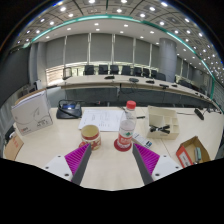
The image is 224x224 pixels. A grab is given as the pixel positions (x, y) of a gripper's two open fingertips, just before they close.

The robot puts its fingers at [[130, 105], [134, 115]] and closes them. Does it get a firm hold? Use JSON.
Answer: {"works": true}

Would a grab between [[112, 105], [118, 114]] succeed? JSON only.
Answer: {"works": false, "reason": "misses"}

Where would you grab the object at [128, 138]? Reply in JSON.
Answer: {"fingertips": [[120, 108], [139, 113]]}

